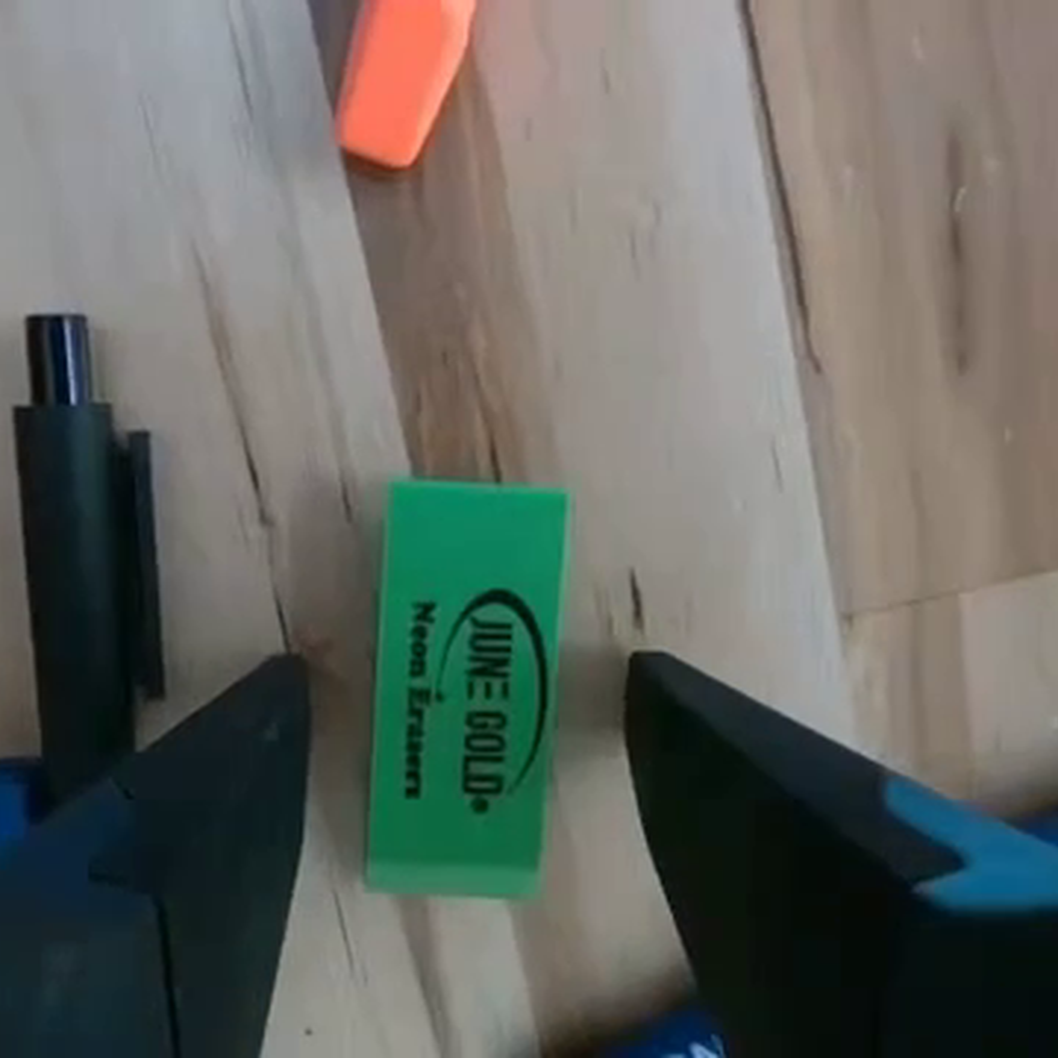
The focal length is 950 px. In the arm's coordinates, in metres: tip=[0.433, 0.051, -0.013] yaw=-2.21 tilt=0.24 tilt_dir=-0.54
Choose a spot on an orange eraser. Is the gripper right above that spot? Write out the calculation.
Orange eraser: at (407, 69)
Going straight down, the gripper lands at: (482, 692)
Offset right in the picture ~ -0.009 m
Offset up in the picture ~ 0.062 m
Picture right, in the arm's axes = (cos(yaw), sin(yaw)) = (cos(-2.21), sin(-2.21)) = (-0.597, -0.803)
Picture up, in the arm's axes = (-sin(yaw), cos(yaw)) = (0.803, -0.597)
Move = offset right * picture right + offset up * picture up = -0.009 * (-0.597, -0.803) + 0.062 * (0.803, -0.597) = (0.055, -0.030) m
Target = tip + move = (0.433, 0.051) + (0.055, -0.030) = (0.488, 0.021) m
Distance to move = sqrt(0.055**2 + (-0.030)**2) = 0.063 m
Lined up (within 0.02 m)? 0.063 >= 0.02, so no
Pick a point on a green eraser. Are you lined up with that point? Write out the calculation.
Green eraser: at (465, 706)
Going straight down, the gripper lands at: (482, 692)
Offset right in the picture ~ -0.002 m
Offset up in the picture ~ 0.003 m
Picture right, in the arm's axes = (cos(yaw), sin(yaw)) = (cos(-2.21), sin(-2.21)) = (-0.597, -0.803)
Picture up, in the arm's axes = (-sin(yaw), cos(yaw)) = (0.803, -0.597)
Move = offset right * picture right + offset up * picture up = -0.002 * (-0.597, -0.803) + 0.003 * (0.803, -0.597) = (0.004, 0.000) m
Target = tip + move = (0.433, 0.051) + (0.004, 0.000) = (0.437, 0.051) m
Distance to move = sqrt(0.004**2 + 0.000**2) = 0.004 m
Lined up (within 0.02 m)? 0.004 < 0.02, so yes
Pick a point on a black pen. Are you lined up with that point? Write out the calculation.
Black pen: at (80, 559)
Going straight down, the gripper lands at: (482, 692)
Offset right in the picture ~ -0.040 m
Offset up in the picture ~ 0.018 m
Picture right, in the arm's axes = (cos(yaw), sin(yaw)) = (cos(-2.21), sin(-2.21)) = (-0.597, -0.803)
Picture up, in the arm's axes = (-sin(yaw), cos(yaw)) = (0.803, -0.597)
Move = offset right * picture right + offset up * picture up = -0.040 * (-0.597, -0.803) + 0.018 * (0.803, -0.597) = (0.038, 0.021) m
Target = tip + move = (0.433, 0.051) + (0.038, 0.021) = (0.471, 0.072) m
Distance to move = sqrt(0.038**2 + 0.021**2) = 0.043 m
Lined up (within 0.02 m)? 0.043 >= 0.02, so no
